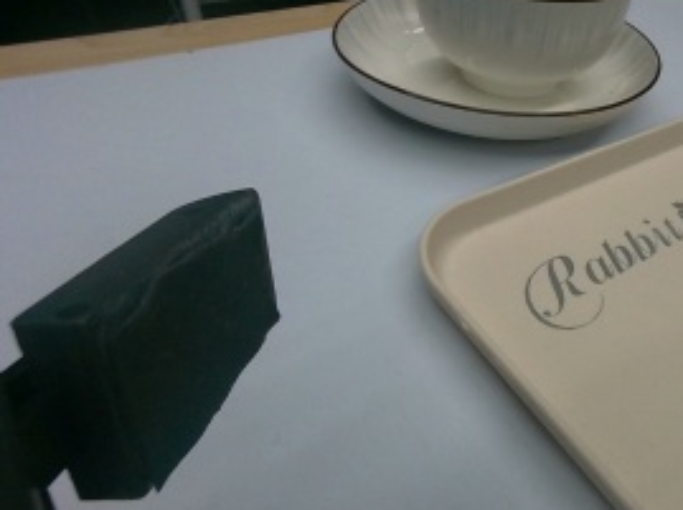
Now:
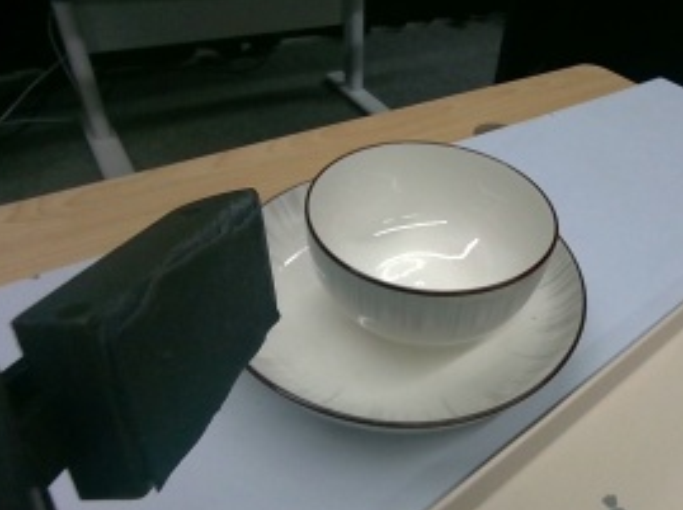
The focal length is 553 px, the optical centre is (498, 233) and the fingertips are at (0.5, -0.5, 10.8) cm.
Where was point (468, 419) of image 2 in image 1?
[550, 114]
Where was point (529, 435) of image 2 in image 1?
[599, 151]
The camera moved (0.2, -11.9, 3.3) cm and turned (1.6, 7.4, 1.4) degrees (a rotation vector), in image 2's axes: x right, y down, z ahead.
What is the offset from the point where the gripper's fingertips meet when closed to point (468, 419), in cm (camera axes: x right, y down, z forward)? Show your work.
In image 1: (550, 114)
Lens distortion: small
Without the rotation = (550, 114) rotated by (-1.6, -7.4, -1.4) degrees = (476, 130)
Disparity in y = 130 - 419 = -289 px
Pixels from centre = 130 - 233 = -103 px
Depth = (focal length * move down - pixels from centre * move ahead) / disparity = (553 * (-11.9) - (-103) * 3.3) / (-289) = (-6580.7 - (-339.9)) / (-289) = -6240.8 / (-289) = 21.6 cm
Right of the camera = (x - centre x) * depth / focal length = (468 - 498) * 21.6 / 553 = -1.2 cm
Down from the camera = (y - centre y) * depth / focal length = (419 - 233) * 21.6 / 553 = 7.3 cm
Offset = (right, down, depth) - fingertips = (-1.2, 7.3, 21.6) - (0.5, -0.5, 10.8) = (-1.7, 7.8, 10.8) cm
Between the fingers? no
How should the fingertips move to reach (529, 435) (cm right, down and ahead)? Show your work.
In image 1: (599, 151)
Lens distortion: small
Without the rotation = (599, 151) rotated by (-1.6, -7.4, -1.4) degrees = (524, 166)
Disparity in y = 166 - 435 = -269 px
Pixels from centre = 166 - 233 = -67 px
Depth = (focal length * move down - pixels from centre * move ahead) / disparity = (553 * (-11.9) - (-67) * 3.3) / (-269) = (-6580.7 - (-221.1)) / (-269) = -6359.6 / (-269) = 23.6 cm
Right of the camera = (x - centre x) * depth / focal length = (529 - 498) * 23.6 / 553 = 1.3 cm
Down from the camera = (y - centre y) * depth / focal length = (435 - 233) * 23.6 / 553 = 8.6 cm
Offset = (right, down, depth) - fingertips = (1.3, 8.6, 23.6) - (0.5, -0.5, 10.8) = (0.8, 9.1, 12.8) cm
Between the fingers? no
